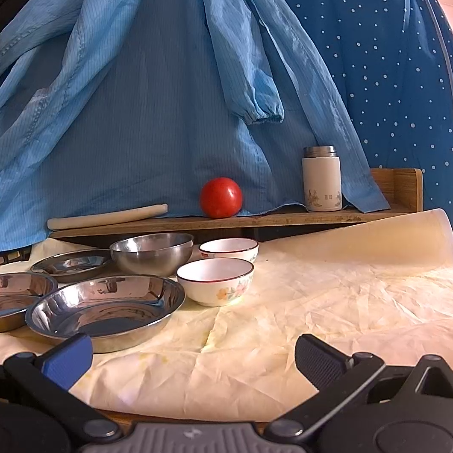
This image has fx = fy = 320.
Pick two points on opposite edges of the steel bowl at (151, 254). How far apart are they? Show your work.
Physical span ~ 11.5 cm
Opposite edges: (112, 258), (191, 252)
Apparent span = sqrt((191 - 112)**2 + (258 - 252)**2) = 79 px
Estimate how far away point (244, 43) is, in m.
0.399
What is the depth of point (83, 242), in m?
0.593
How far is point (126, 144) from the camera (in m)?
0.570
